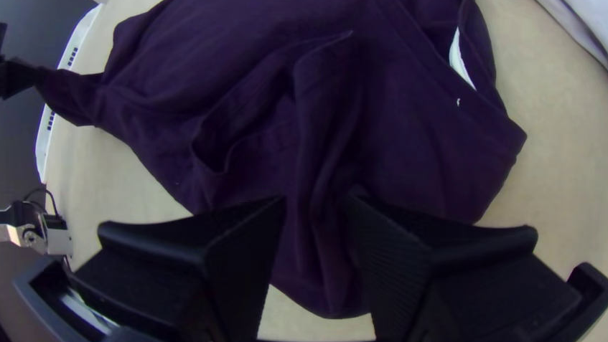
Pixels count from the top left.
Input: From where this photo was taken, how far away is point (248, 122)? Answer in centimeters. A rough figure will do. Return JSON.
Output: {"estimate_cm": 16}
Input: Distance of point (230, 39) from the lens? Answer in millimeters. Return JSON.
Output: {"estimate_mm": 155}
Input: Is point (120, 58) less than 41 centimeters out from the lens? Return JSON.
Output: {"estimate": true}
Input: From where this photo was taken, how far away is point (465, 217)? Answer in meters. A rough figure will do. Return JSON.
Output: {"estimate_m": 0.12}
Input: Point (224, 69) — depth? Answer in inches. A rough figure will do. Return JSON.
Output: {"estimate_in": 6}
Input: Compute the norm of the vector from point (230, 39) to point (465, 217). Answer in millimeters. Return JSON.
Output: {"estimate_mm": 196}
